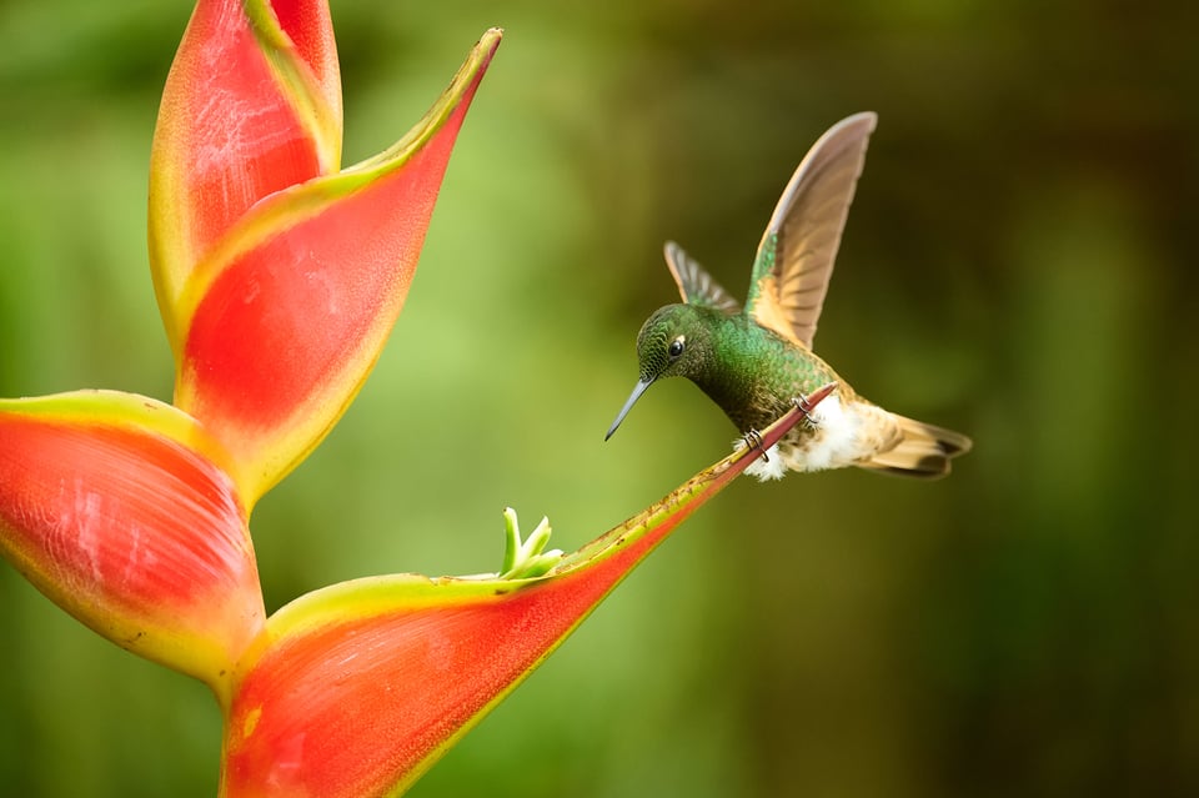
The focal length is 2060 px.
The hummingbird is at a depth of 59.4 centimeters.
